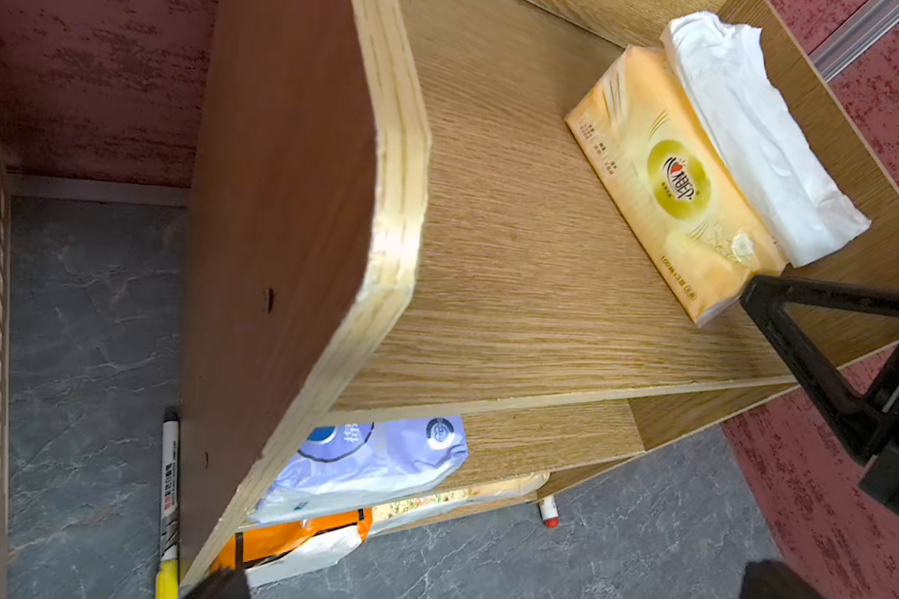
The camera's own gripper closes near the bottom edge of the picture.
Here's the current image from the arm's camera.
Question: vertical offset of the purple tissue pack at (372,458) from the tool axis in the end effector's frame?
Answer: down 8.3 cm

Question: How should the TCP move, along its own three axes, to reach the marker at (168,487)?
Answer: left 24.0 cm, down 19.6 cm and forward 21.5 cm

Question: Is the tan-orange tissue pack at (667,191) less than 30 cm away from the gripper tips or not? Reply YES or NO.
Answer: YES

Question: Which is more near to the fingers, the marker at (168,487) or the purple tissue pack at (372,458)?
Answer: the purple tissue pack

